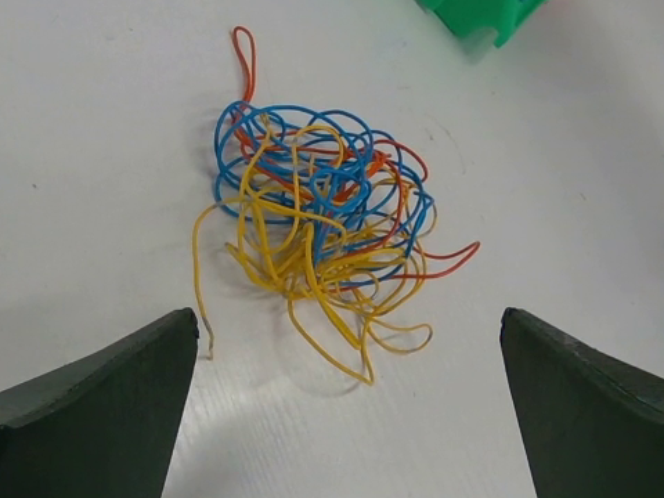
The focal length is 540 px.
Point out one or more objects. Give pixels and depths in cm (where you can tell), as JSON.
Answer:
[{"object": "table", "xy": [60, 72], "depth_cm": 23.1}, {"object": "yellow strand", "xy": [198, 264]}, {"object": "cable knot", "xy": [323, 226]}]

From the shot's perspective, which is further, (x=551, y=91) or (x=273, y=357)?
(x=551, y=91)

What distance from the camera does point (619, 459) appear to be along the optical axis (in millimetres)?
81

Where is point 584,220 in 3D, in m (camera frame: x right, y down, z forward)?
(0.181, -0.020, 0.382)

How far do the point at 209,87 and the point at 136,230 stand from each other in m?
0.085

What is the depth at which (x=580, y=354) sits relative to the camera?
0.104 meters

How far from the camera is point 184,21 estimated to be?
273 mm

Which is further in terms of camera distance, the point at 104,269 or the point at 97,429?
the point at 104,269

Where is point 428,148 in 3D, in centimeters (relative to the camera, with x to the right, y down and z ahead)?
(5.8, -6.1, 32.8)

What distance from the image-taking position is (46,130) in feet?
0.717

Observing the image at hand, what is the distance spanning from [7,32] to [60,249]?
9.6 centimetres

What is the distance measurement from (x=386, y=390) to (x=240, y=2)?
21.7cm

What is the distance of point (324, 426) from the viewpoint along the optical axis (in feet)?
0.751

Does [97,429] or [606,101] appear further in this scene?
[606,101]

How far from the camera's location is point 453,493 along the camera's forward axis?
0.248 meters

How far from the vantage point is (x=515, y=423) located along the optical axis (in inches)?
11.09

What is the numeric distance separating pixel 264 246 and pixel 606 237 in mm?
275

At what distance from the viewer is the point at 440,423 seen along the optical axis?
25.9cm
